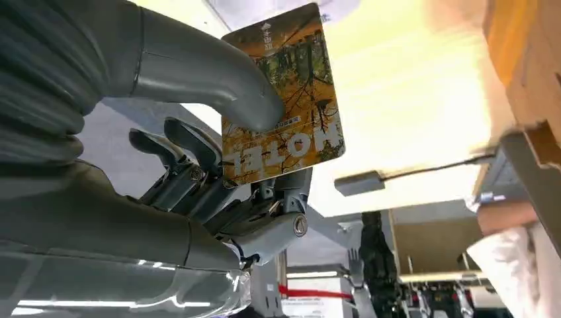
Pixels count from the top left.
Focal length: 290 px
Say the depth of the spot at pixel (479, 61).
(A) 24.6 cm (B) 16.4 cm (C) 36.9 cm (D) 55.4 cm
(A)

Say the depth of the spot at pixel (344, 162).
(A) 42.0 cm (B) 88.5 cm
(A)

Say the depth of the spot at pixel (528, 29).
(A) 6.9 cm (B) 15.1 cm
(B)

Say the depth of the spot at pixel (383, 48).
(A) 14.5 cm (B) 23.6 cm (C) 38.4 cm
(B)

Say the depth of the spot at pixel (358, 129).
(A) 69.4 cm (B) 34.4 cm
(B)

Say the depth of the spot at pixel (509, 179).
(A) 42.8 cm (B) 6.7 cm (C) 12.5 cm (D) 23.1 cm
(A)

